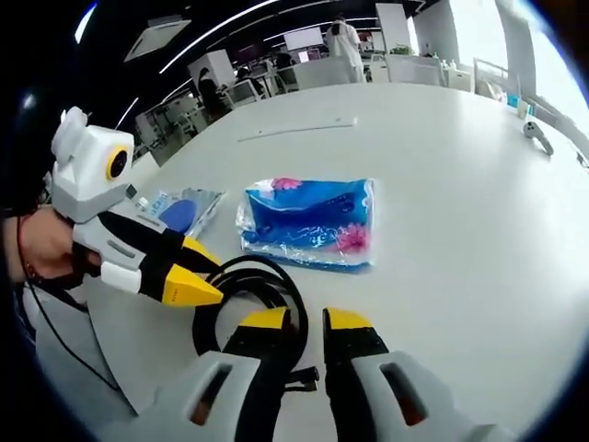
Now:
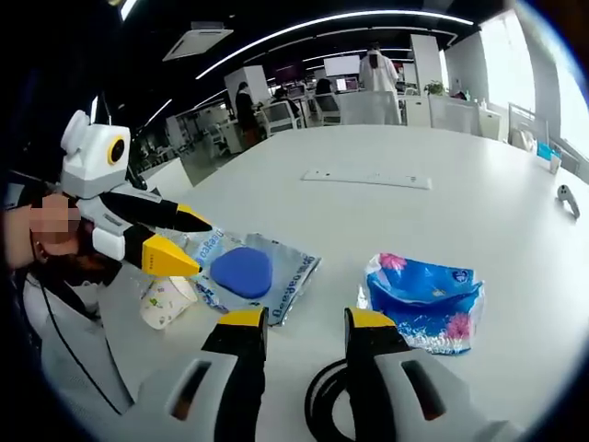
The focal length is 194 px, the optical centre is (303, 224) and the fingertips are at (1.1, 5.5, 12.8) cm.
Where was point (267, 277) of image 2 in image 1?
[189, 216]
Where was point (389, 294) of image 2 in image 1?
[265, 205]
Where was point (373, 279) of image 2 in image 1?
[251, 194]
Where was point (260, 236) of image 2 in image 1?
[191, 189]
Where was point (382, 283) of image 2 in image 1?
[261, 197]
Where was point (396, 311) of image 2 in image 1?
[278, 225]
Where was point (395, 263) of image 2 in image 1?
[288, 185]
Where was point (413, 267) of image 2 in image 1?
[308, 186]
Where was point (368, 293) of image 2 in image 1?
[250, 209]
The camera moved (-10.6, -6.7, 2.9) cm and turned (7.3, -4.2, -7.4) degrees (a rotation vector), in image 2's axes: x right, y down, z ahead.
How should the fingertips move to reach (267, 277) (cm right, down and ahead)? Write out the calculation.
In image 1: (189, 216)
Lens distortion: too large to triangulate
Estimated depth ~ 24.2 cm
Right of the camera ~ -4.6 cm
Down from the camera ~ 6.9 cm
Offset = (right, down, depth) - fingertips = (-4.6, 6.9, 24.2) - (1.1, 5.5, 12.8) = (-5.7, 1.4, 11.4) cm
If I closed now, would that point be between the fingertips? no
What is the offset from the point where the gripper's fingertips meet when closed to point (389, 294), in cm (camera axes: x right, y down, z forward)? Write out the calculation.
In image 1: (265, 205)
Lens distortion: too large to triangulate
Estimated depth ~ 17.0 cm
Right of the camera ~ 8.6 cm
Down from the camera ~ 6.9 cm
Offset = (right, down, depth) - fingertips = (8.6, 6.9, 17.0) - (1.1, 5.5, 12.8) = (7.5, 1.4, 4.2) cm
If I closed now, would that point be between the fingertips? no
